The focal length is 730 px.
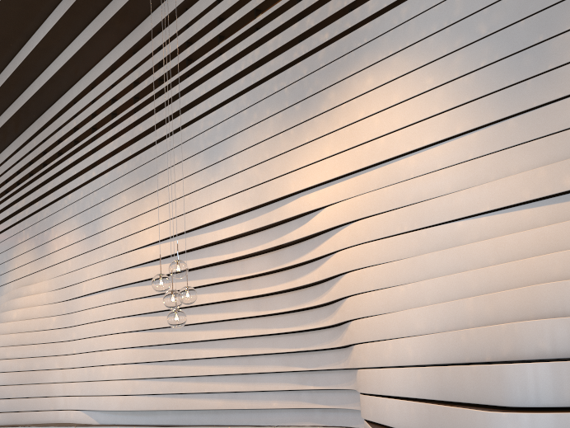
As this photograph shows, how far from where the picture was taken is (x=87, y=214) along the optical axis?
30.0ft

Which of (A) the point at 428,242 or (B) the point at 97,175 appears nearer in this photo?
(A) the point at 428,242

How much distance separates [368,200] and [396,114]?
0.63 m

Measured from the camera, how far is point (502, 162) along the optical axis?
4.46m

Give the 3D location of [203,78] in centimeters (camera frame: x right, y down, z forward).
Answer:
(-81, -131, 729)

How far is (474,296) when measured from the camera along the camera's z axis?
4203mm

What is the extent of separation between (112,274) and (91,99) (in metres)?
2.48

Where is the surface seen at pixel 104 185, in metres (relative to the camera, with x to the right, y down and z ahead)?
(-2.19, -0.35, 8.81)

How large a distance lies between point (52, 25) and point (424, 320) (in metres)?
6.30

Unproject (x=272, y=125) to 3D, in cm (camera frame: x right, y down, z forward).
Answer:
(-11, -73, 628)

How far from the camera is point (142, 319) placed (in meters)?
7.99

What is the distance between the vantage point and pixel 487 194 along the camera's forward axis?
447 cm

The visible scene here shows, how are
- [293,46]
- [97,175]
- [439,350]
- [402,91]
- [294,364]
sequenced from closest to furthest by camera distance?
[439,350], [402,91], [293,46], [294,364], [97,175]

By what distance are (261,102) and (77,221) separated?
13.1 feet

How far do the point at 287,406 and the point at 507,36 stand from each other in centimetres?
396

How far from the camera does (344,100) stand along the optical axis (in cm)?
560

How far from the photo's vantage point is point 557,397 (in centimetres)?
270

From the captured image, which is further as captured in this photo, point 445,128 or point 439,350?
point 445,128

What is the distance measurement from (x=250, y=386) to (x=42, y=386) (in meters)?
3.73

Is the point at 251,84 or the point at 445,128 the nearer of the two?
the point at 445,128

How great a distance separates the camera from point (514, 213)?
4326mm

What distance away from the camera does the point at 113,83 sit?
9.08 m

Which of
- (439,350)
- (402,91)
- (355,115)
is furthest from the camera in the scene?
(355,115)
